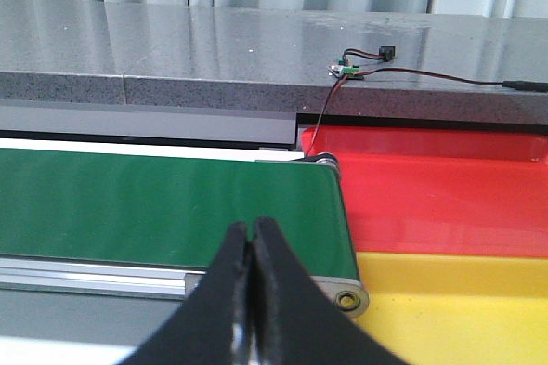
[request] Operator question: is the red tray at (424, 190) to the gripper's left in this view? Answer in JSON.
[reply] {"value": false}
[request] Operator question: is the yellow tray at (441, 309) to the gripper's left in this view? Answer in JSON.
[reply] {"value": false}
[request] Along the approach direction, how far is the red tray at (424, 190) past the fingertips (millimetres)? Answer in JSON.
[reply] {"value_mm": 364}
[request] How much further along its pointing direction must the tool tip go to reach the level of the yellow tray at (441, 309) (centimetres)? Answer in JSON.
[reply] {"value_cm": 19}
